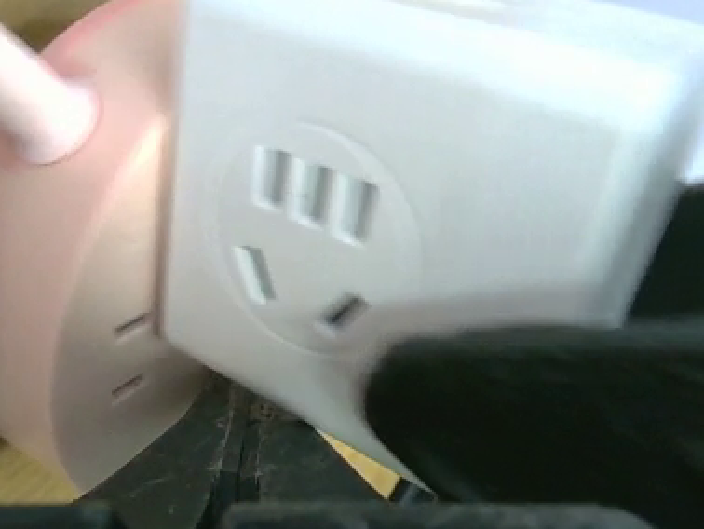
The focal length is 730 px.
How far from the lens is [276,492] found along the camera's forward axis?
0.258 ft

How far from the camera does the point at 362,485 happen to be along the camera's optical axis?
0.272 feet

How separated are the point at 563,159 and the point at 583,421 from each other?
24mm

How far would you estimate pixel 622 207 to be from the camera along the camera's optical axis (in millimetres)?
69

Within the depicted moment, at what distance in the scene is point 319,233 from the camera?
0.283 ft

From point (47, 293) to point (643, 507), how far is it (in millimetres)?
78

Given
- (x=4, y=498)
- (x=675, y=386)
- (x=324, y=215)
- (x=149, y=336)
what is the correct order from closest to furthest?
(x=675, y=386) → (x=324, y=215) → (x=149, y=336) → (x=4, y=498)

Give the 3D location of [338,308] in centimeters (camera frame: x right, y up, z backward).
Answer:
(-0.2, -0.5, -8.9)

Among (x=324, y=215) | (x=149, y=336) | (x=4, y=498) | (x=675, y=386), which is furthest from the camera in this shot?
(x=4, y=498)

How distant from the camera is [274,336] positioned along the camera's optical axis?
95 mm

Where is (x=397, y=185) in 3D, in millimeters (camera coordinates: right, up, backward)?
(5, 8, -79)

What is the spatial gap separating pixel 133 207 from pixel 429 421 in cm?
5.0

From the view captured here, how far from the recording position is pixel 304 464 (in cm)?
8.8

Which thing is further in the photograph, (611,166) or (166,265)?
(166,265)

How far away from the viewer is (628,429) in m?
0.07

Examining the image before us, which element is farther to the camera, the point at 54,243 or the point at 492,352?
the point at 54,243

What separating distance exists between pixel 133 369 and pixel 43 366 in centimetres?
1.5

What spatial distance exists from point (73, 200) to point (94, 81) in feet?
0.06

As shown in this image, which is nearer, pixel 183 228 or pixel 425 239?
pixel 425 239

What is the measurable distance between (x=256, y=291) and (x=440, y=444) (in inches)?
1.27

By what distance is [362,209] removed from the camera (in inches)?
3.23

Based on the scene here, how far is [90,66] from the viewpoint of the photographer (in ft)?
0.34

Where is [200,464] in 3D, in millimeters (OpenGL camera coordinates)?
(-19, -25, -88)
